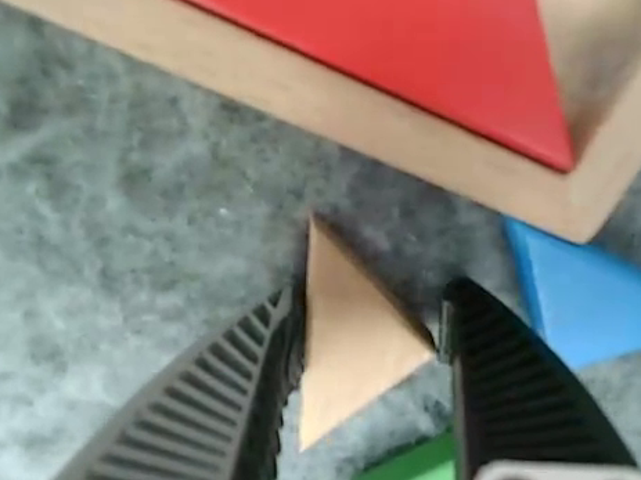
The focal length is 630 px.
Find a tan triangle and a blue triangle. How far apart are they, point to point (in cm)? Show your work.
Tan triangle: pixel (350, 347), depth: about 11.4 cm
Blue triangle: pixel (598, 299), depth: about 11.2 cm
Gap across the image: about 4.5 cm
Depth gap = 11.4 - 11.2 = 0.2 cm
Distance = sqrt(gap across the image^2 + depth gap^2) = sqrt(4.5^2 + 0.2^2) = 4.5 cm
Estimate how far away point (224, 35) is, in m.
0.088
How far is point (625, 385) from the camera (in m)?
0.136
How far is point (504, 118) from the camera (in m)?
0.098
